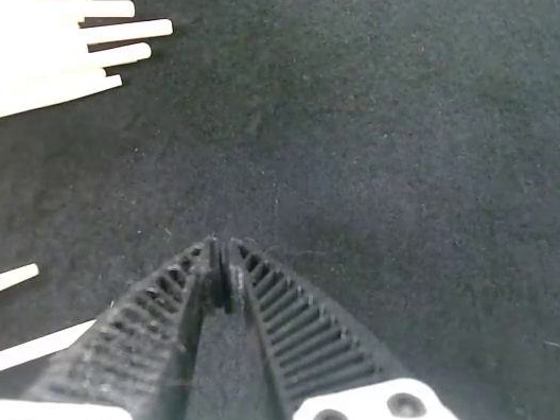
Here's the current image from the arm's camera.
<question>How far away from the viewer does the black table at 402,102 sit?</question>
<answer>19.7 cm</answer>
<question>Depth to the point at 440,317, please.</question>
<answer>17.6 cm</answer>
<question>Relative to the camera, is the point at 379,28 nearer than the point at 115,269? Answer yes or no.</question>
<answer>no</answer>
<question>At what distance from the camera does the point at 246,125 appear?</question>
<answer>18.7 cm</answer>
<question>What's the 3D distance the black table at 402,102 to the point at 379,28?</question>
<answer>3.5 cm</answer>
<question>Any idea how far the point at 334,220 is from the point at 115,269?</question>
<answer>8.1 cm</answer>
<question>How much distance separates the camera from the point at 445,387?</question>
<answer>16.9 cm</answer>
